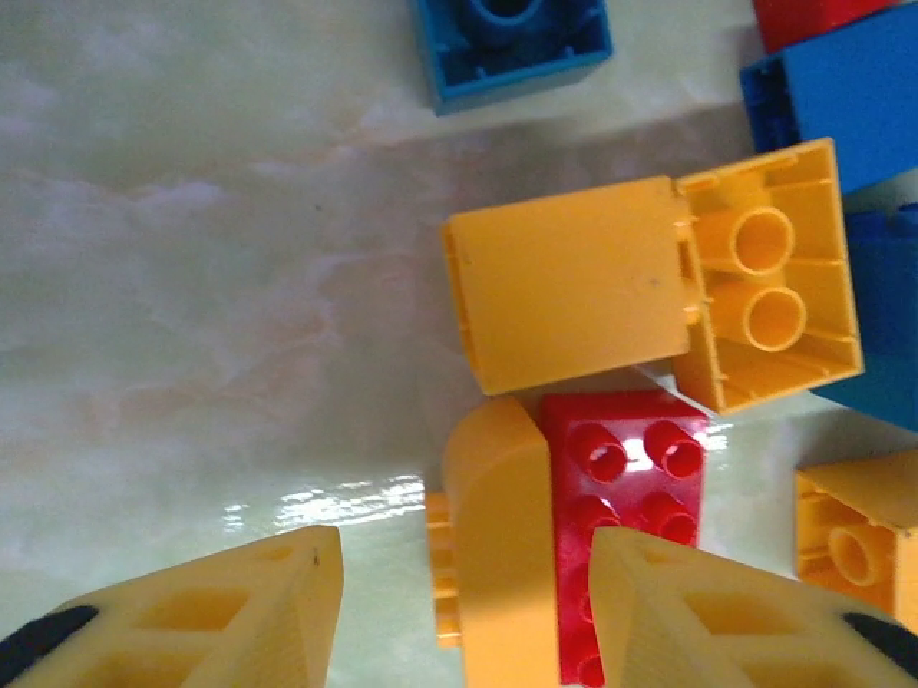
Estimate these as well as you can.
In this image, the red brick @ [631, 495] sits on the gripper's right.
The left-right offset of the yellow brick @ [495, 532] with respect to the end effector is 6 mm right.
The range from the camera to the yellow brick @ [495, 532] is 108 mm.
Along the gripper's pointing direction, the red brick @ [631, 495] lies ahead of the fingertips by 22 mm.
